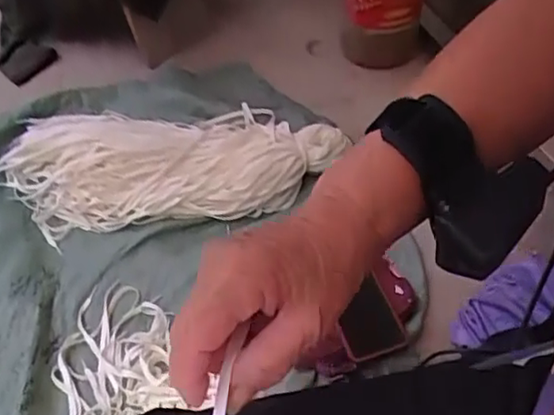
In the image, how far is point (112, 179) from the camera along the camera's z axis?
0.988m

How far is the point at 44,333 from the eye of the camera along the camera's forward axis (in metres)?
0.859

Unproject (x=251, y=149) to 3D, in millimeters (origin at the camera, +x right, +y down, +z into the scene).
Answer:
(-40, -93, 1010)

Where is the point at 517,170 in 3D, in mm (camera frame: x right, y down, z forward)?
(124, -19, 319)

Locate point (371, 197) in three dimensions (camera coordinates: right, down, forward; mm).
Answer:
(46, -5, 309)

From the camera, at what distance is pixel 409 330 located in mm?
845

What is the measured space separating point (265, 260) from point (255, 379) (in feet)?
0.183

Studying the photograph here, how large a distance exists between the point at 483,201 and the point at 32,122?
939mm

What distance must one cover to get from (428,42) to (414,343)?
0.704m

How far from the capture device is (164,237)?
0.948 m

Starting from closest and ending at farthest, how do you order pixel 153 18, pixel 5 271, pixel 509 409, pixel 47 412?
1. pixel 509 409
2. pixel 47 412
3. pixel 5 271
4. pixel 153 18

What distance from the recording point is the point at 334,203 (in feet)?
1.022

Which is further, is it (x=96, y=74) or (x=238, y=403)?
(x=96, y=74)

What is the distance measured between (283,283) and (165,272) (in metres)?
0.654

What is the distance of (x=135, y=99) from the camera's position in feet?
3.942

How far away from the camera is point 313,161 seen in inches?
40.11

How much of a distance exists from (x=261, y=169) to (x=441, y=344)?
0.374m

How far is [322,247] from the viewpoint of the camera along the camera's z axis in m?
0.296

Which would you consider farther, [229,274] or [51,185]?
[51,185]

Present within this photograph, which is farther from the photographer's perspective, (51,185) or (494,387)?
(51,185)

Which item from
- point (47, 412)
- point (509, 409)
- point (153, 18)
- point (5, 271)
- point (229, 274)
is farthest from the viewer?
point (153, 18)

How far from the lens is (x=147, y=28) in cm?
122.6

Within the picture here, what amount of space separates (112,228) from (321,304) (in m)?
0.738
